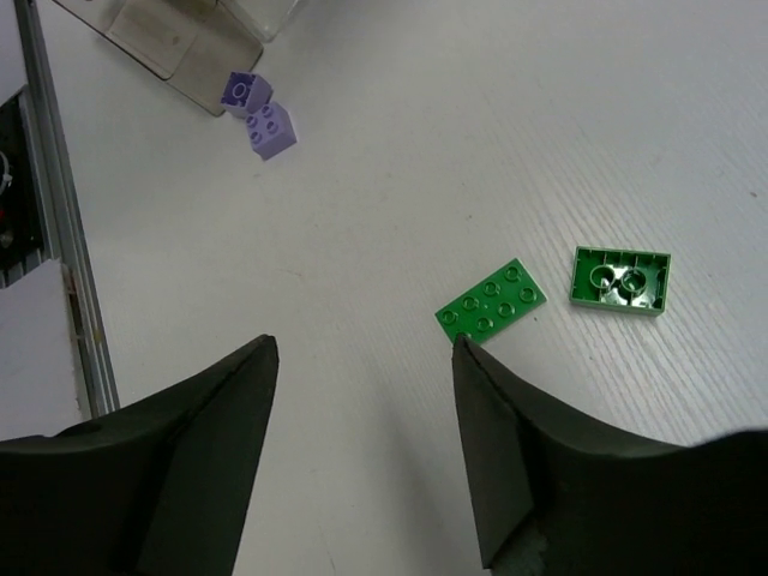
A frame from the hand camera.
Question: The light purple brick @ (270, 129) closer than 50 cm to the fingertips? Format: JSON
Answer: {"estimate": true}

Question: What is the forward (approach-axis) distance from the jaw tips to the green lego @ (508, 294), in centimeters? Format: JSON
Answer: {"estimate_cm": 10.3}

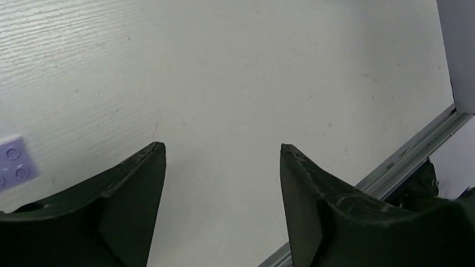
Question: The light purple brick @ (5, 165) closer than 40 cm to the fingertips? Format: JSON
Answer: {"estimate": true}

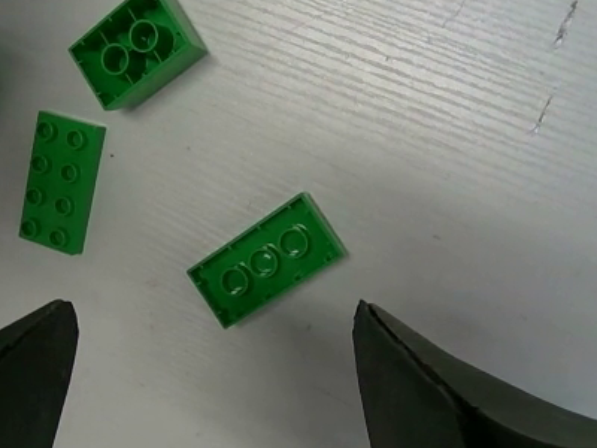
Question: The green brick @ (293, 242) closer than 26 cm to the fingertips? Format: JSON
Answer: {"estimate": true}

